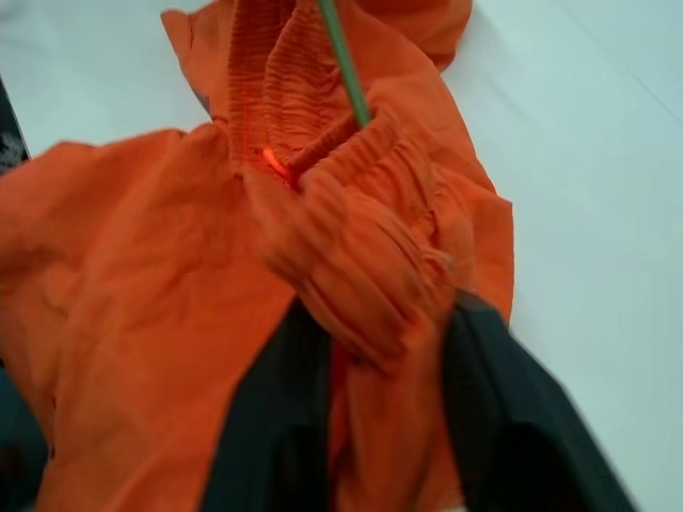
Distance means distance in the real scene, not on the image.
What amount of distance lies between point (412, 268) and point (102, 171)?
6.44 inches

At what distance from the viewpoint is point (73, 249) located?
0.576ft

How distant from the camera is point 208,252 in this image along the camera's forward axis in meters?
0.162

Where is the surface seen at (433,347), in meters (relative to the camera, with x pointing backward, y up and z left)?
(-0.074, -0.016, -0.017)

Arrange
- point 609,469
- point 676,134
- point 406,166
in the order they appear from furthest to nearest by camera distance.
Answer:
point 676,134 → point 406,166 → point 609,469

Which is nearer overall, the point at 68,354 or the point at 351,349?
the point at 351,349

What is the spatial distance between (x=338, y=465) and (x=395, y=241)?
1.52 inches

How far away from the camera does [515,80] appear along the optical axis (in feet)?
0.917

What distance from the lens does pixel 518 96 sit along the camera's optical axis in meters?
0.275

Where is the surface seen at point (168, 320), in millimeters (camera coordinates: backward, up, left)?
(-148, -23, 59)

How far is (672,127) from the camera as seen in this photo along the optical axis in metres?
0.276

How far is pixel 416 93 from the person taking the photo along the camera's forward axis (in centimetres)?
17.1

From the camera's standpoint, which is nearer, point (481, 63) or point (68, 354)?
point (68, 354)

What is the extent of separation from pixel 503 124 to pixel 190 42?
20.1 centimetres

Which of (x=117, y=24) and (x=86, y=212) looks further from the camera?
(x=117, y=24)

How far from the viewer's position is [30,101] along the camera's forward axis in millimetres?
259

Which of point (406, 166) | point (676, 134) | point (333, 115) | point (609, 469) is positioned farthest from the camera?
point (676, 134)

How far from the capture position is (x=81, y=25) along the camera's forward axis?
28.2cm

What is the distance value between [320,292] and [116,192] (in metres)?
0.151

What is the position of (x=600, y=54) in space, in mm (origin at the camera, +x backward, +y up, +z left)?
(-296, 143, -188)

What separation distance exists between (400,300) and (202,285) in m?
0.104

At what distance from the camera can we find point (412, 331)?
74mm

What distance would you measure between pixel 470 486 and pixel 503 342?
0.023 metres
